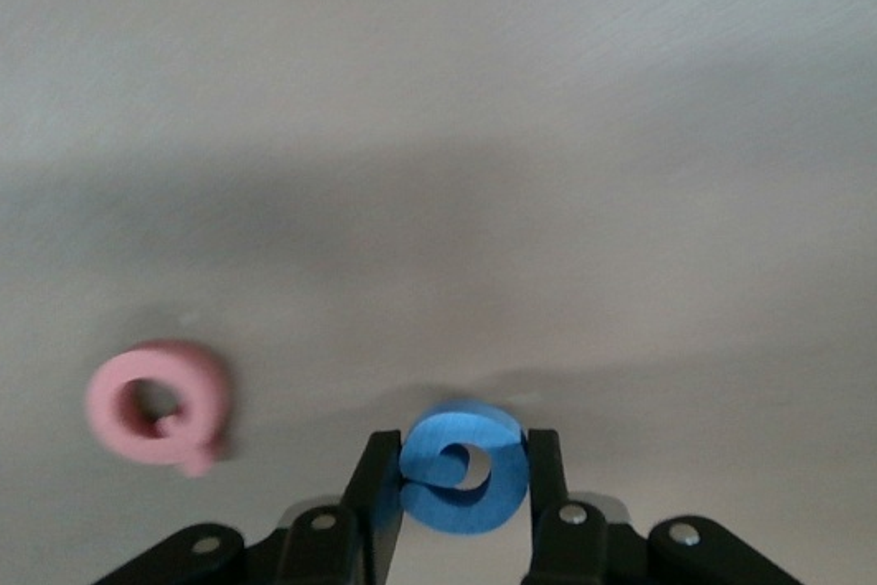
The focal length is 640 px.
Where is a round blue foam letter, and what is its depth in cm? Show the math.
Pixel: (464, 467)
Opposite edges: (464, 399), (464, 534)
Span in pixels = 534 - 399 = 135 px
Actual span ~ 3.2 cm
Depth = focal length * actual span / span in pixels = 640 * 3.2 / 135 = 15.2 cm
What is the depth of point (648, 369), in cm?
17.7
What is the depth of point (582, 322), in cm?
17.3
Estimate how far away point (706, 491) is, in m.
0.184
